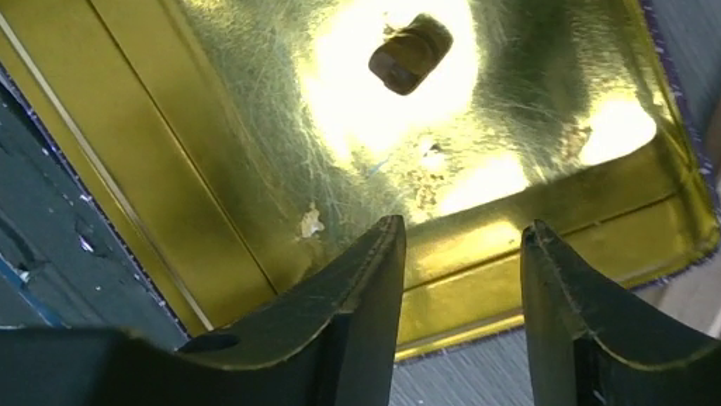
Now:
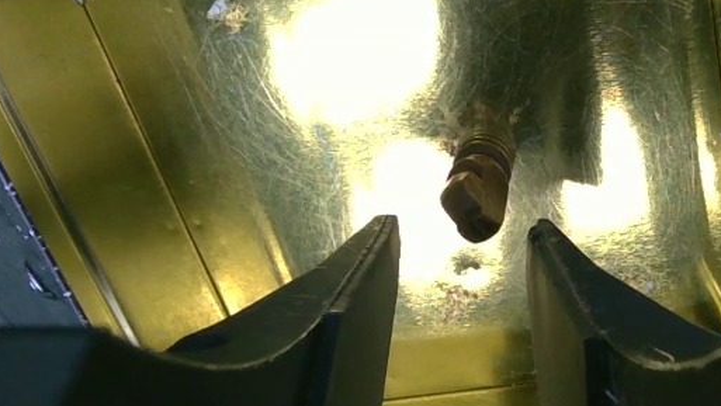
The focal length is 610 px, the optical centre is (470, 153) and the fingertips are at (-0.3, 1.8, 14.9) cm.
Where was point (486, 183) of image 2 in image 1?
[404, 48]
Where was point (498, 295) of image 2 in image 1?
[460, 173]
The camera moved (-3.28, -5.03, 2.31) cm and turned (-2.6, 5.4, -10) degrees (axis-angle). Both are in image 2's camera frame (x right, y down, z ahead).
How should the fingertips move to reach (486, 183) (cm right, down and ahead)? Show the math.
Same point in image 1: (404, 48)
Lens distortion: small
Without the rotation = (404, 48) rotated by (2.6, -5.4, 10) degrees = (367, 3)
Shift in y = 3 - 183 = -180 px
Pixels from centre = 3 - 153 = -150 px
Depth = (focal length * move down - pixels from centre * move ahead) / shift = (610 * (-5.03) - (-150) * 2.31) / (-180) = (-3068.3 - (-346.5)) / (-180) = -2721.8 / (-180) = 15.1 cm
Right of the camera = (x - centre x) * depth / focal length = (486 - 470) * 15.1 / 610 = 0.4 cm
Down from the camera = (y - centre y) * depth / focal length = (183 - 153) * 15.1 / 610 = 0.7 cm
Offset = (right, down, depth) - fingertips = (0.4, 0.7, 15.1) - (-0.3, 1.8, 14.9) = (0.7, -1.1, 0.2) cm
Between the fingers? maybe
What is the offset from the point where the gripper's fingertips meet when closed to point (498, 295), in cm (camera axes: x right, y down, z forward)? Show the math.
Same point in image 1: (460, 173)
Lens distortion: small
Without the rotation = (460, 173) rotated by (2.6, -5.4, 10) degrees = (402, 138)
Shift in y = 138 - 295 = -157 px
Pixels from centre = 138 - 153 = -15 px
Depth = (focal length * move down - pixels from centre * move ahead) / shift = (610 * (-5.03) - (-15) * 2.31) / (-157) = (-3068.3 - (-34.65)) / (-157) = -3033.65 / (-157) = 19.3 cm
Right of the camera = (x - centre x) * depth / focal length = (498 - 470) * 19.3 / 610 = 0.9 cm
Down from the camera = (y - centre y) * depth / focal length = (295 - 153) * 19.3 / 610 = 4.5 cm
Offset = (right, down, depth) - fingertips = (0.9, 4.5, 19.3) - (-0.3, 1.8, 14.9) = (1.2, 2.7, 4.4) cm
Between the fingers? no
